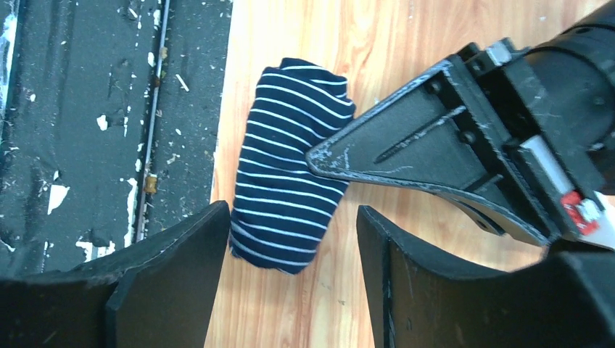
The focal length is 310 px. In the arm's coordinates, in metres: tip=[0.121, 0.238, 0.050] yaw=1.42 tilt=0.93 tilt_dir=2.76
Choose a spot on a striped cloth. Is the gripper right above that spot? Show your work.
Striped cloth: pixel (287, 199)
Going straight down, the gripper lands at: (287, 208)
Error right in the picture ≈ 0.000 m
Error up in the picture ≈ 0.004 m
Picture right, in the arm's axes = (cos(yaw), sin(yaw)) = (cos(1.42), sin(1.42)) = (0.150, 0.989)
Picture up, in the arm's axes = (-sin(yaw), cos(yaw)) = (-0.989, 0.150)
Move = error right · picture right + error up · picture up = 0.000 · (0.150, 0.989) + 0.004 · (-0.989, 0.150) = (-0.004, 0.001) m
Target = tip + move = (0.121, 0.238) + (-0.004, 0.001) = (0.117, 0.239) m
Distance to move = √((-0.004)² + 0.001²) = 0.004 m
Lined up (within 0.02 m)? 0.004 < 0.02, so yes
